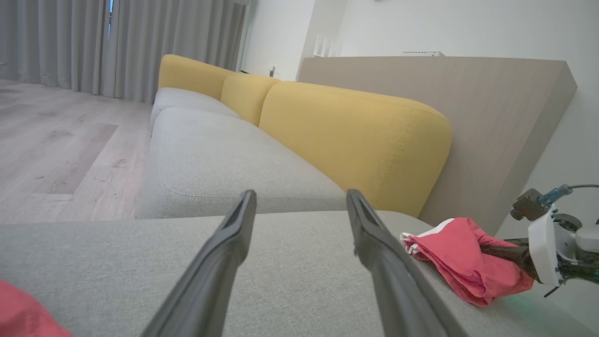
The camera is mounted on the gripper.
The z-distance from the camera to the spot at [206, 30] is 294.9 cm.
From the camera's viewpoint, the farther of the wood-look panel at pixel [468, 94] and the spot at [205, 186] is the wood-look panel at pixel [468, 94].
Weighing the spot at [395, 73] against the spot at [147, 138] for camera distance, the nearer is the spot at [395, 73].
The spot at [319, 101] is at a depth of 102.5 cm.
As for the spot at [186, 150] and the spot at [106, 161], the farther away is the spot at [106, 161].
